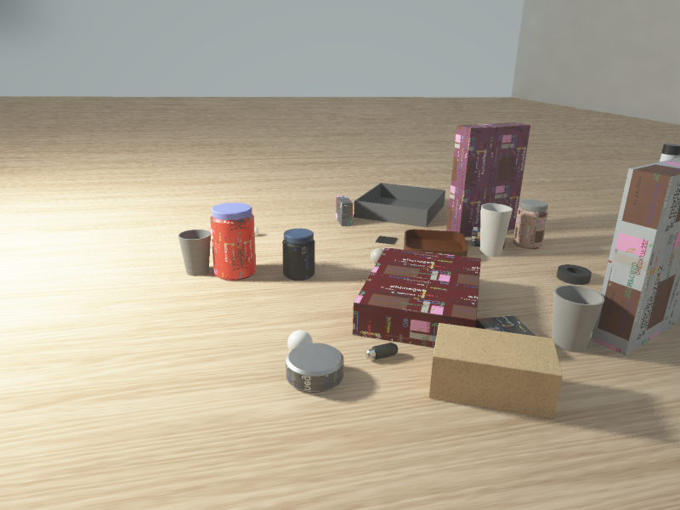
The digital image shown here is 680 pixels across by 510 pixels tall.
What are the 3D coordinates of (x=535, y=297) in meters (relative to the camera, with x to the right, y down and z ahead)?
(0.392, 0.084, 1.050)

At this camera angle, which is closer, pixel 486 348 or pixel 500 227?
pixel 486 348

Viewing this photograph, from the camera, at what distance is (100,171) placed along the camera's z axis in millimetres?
2015

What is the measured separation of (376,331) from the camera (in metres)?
0.879

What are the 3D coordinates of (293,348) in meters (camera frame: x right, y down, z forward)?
(-0.069, 0.140, 0.783)

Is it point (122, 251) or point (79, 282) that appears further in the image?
point (122, 251)

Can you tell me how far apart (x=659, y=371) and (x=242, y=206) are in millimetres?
799

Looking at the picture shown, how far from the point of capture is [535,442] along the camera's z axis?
656 mm

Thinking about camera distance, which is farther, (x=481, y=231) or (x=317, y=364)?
(x=481, y=231)

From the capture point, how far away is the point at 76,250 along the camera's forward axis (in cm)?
123.6

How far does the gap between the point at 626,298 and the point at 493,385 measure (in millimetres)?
298

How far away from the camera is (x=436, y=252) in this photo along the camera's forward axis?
1.207 metres

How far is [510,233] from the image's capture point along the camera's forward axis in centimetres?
141.9

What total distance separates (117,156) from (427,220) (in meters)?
1.501

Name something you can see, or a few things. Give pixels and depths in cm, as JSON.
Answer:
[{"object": "box", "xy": [643, 260], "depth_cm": 79.8}, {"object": "cup", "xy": [195, 251], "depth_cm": 108.4}, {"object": "tray", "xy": [436, 241], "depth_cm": 133.4}, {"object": "can", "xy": [314, 367], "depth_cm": 73.8}]

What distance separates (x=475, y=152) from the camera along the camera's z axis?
4.271ft

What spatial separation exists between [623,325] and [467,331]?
276 millimetres

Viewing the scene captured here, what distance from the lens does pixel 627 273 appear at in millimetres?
821
